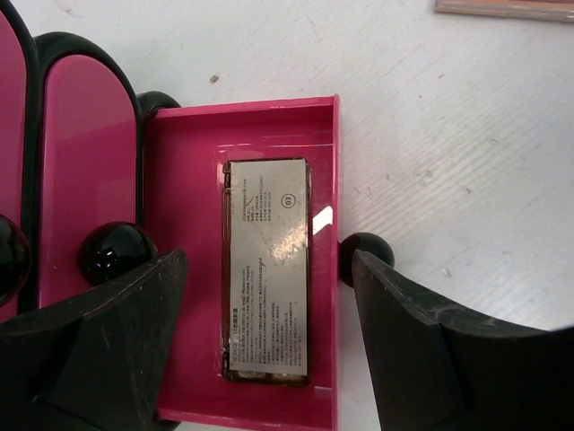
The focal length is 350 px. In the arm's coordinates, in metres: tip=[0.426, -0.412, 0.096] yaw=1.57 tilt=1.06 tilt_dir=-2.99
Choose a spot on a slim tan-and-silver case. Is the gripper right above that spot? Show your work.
Slim tan-and-silver case: pixel (265, 269)
Spot straight below the gripper: (295, 262)
Gap right in the image ≈ -0.017 m
Gap up in the image ≈ -0.004 m
Image right, in the arm's axes = (cos(yaw), sin(yaw)) = (cos(1.57), sin(1.57)) = (0.001, 1.000)
Image up, in the arm's axes = (-sin(yaw), cos(yaw)) = (-1.000, 0.001)
Move = gap right · image right + gap up · image up = -0.017 · (0.001, 1.000) + (-0.004) · (-1.000, 0.001) = (0.004, -0.017) m
New position = tip + move = (0.426, -0.412) + (0.004, -0.017) = (0.430, -0.429) m
Length of the move = √(0.004² + (-0.017)²) = 0.017 m
Lined up (within 0.02 m)? 0.017 < 0.02, so yes
